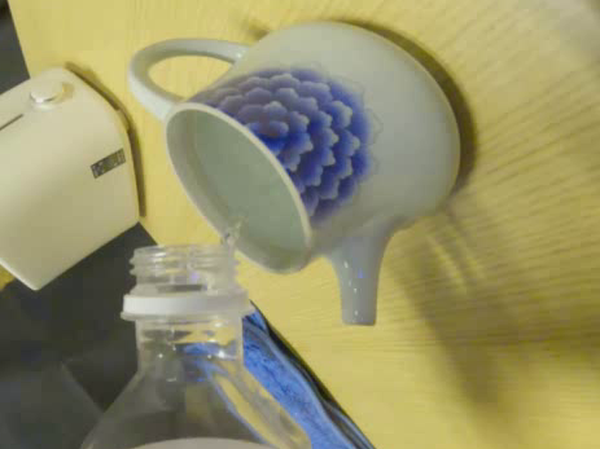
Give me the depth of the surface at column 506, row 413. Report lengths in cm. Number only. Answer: 18
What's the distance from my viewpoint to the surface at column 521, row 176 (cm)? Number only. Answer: 12
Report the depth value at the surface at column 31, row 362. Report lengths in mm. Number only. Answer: 376
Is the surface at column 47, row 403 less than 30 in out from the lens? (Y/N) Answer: Y
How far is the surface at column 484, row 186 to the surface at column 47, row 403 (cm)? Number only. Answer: 48
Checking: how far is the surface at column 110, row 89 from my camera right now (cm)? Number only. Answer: 28
